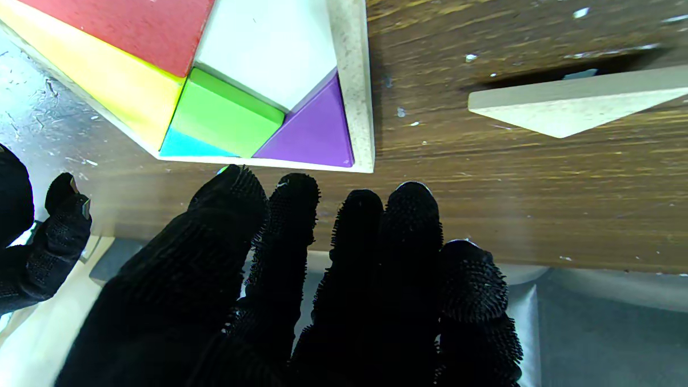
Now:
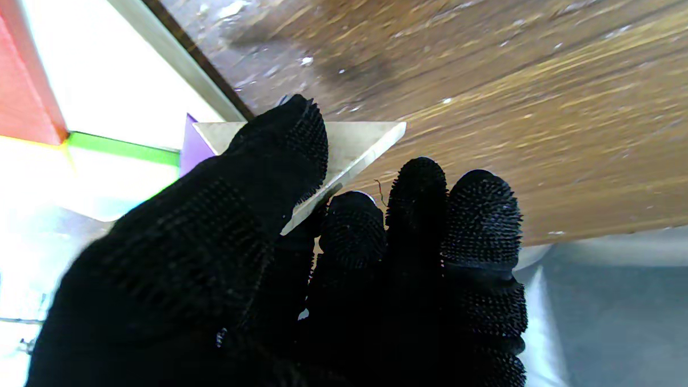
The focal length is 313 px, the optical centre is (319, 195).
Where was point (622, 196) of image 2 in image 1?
[642, 238]
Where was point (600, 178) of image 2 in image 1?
[636, 219]
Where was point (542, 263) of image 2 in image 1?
[536, 283]
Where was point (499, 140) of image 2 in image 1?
[578, 169]
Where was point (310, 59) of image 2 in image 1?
[473, 61]
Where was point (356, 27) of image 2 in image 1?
[535, 44]
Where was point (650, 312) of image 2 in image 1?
[623, 342]
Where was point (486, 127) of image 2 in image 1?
[575, 155]
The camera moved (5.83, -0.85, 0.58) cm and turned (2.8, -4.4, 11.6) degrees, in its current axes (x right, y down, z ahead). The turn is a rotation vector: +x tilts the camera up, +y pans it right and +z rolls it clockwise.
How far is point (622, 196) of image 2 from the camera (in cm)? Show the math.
In image 1: (642, 238)
Lens distortion: small
Corrected for the turn = (642, 238) rotated by (-2.8, 4.4, -11.6) degrees = (701, 183)
Parallax in x = 701 − 622 = 79 px
Pixels from centre = 701 − 319 = 382 px
Depth = (focal length × move right − pixels from centre × move ahead) / parallax = (313 × 5.83 − 382 × 0.58) / 79 = (1824.79 − 221.56) / 79 = 1603.23 / 79 = 20.3 cm
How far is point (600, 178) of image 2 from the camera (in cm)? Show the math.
In image 1: (636, 219)
Lens distortion: small
Corrected for the turn = (636, 219) rotated by (-2.8, 4.4, -11.6) degrees = (689, 165)
Parallax in x = 689 − 600 = 89 px
Pixels from centre = 689 − 319 = 370 px
Depth = (focal length × move right − pixels from centre × move ahead) / parallax = (313 × 5.83 − 370 × 0.58) / 89 = (1824.79 − 214.6) / 89 = 1610.19 / 89 = 18.1 cm
